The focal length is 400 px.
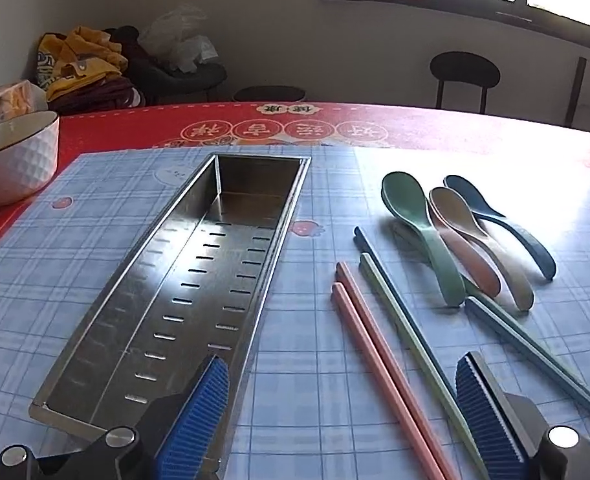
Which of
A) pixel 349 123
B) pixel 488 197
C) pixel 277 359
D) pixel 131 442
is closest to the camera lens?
pixel 131 442

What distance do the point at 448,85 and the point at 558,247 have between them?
1126mm

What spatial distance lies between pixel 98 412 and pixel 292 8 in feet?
4.245

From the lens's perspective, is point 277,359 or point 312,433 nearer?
point 312,433

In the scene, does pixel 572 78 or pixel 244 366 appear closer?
pixel 244 366

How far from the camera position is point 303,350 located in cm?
22.7

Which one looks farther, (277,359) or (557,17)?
(557,17)

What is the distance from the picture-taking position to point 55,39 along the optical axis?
0.829m

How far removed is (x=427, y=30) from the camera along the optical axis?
1.175m

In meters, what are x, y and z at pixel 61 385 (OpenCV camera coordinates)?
(-0.116, 0.068, 0.161)

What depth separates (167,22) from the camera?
997 mm

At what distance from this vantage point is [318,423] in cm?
18.6

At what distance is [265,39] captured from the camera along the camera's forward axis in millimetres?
1212

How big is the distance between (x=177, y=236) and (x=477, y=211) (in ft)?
0.860

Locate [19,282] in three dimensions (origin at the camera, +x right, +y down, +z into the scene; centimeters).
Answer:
(-23.3, 3.2, 27.5)

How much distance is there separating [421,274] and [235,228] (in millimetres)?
155

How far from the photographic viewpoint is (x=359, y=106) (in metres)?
0.637

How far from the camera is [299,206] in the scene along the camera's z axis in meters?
0.363

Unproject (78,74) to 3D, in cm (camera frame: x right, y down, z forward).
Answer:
(-51.0, -38.1, 76.9)

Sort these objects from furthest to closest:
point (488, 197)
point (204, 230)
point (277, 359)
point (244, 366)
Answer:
point (488, 197) > point (204, 230) > point (277, 359) > point (244, 366)

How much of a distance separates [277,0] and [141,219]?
110.4cm

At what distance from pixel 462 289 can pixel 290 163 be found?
0.188m

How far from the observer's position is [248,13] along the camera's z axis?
1.164 m
